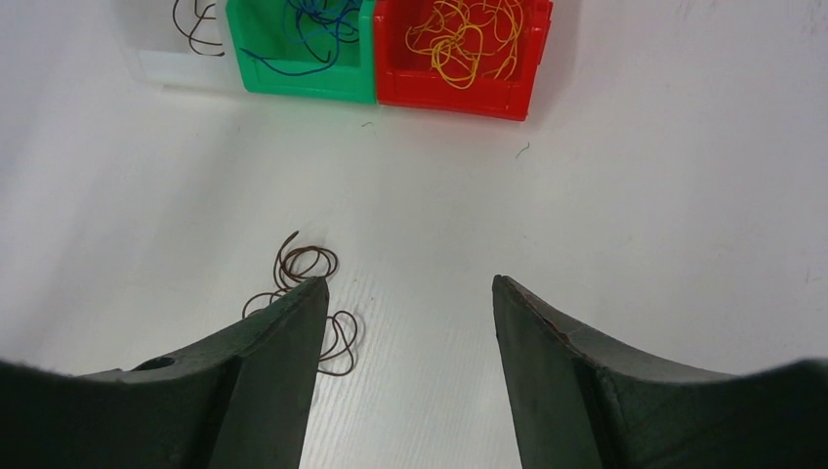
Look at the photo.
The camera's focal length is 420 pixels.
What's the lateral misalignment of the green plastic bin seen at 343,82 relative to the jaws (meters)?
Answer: Left: 0.054 m.
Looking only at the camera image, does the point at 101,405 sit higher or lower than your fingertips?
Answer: Lower.
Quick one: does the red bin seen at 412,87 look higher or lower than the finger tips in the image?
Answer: Higher.
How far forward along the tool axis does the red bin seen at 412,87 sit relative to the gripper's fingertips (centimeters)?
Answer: 21.5 cm.
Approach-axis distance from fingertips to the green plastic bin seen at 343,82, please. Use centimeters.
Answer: 22.9 cm.
